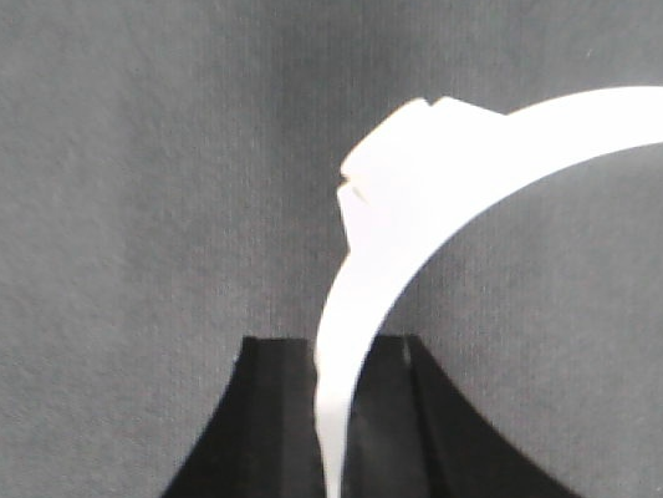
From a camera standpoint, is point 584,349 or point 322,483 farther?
point 584,349

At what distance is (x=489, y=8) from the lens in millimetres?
250

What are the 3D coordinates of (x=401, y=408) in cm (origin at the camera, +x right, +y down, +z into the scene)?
(1.1, 2.5, 9.7)

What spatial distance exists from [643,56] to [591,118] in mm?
185

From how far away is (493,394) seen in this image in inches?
10.24

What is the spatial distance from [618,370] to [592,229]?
5.9 centimetres

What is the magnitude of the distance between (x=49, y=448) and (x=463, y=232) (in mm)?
198

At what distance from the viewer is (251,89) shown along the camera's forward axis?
0.842 feet

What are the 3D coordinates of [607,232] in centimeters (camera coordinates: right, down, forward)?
(11.3, -0.7, 25.4)

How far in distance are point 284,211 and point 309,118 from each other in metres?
0.04

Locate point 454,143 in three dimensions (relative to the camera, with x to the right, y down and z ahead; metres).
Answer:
(0.020, -0.017, 0.102)

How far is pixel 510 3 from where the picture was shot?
0.25 meters

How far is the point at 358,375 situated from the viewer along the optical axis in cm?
10.1

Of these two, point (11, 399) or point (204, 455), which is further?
point (11, 399)

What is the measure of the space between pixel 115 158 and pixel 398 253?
7.76 inches

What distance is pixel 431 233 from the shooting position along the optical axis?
0.316 ft

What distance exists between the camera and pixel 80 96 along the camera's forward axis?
0.26m

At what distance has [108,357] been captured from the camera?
0.875ft

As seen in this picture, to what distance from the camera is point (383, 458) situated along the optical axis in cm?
9.0

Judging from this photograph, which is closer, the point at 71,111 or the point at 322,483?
the point at 322,483

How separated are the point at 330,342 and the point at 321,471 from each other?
0.069ft
